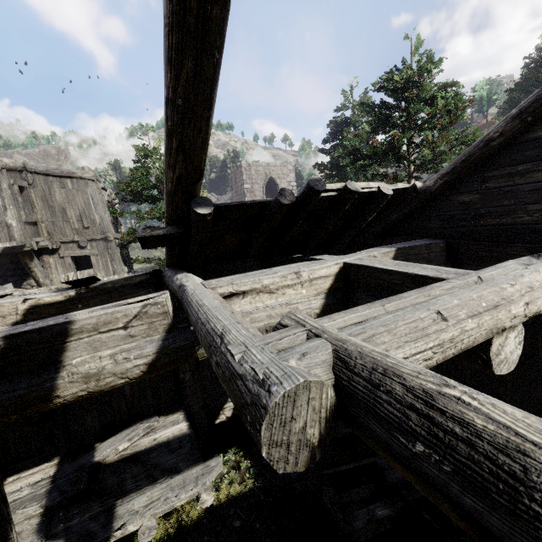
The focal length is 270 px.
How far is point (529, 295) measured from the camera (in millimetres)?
2080

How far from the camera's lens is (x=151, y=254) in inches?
1534

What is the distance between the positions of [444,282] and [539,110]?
3509mm

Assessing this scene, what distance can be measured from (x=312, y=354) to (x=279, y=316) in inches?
83.9

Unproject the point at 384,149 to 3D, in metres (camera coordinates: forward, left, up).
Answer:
(10.30, -4.30, 4.62)

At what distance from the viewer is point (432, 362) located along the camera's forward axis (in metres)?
1.65

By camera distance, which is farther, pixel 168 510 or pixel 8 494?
pixel 8 494

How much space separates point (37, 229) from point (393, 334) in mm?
13525

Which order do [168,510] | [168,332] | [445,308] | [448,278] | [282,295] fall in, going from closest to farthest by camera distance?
1. [445,308]
2. [448,278]
3. [168,332]
4. [282,295]
5. [168,510]

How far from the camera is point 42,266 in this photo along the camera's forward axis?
11000 mm

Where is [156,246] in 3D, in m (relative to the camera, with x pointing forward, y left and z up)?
(4.05, 1.72, 0.37)

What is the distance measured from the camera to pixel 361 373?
122cm

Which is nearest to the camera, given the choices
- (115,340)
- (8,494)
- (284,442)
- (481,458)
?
(481,458)

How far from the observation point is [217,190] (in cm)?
6588

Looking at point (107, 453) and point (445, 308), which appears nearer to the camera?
point (445, 308)

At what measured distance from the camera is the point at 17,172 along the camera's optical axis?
1005 cm

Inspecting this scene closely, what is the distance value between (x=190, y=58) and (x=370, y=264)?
2.83 metres

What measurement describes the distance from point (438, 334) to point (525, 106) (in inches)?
170

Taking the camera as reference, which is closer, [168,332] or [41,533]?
[168,332]

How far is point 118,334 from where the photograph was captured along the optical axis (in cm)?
279

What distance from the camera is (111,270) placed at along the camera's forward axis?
12.2m

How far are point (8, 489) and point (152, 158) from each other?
14186 mm
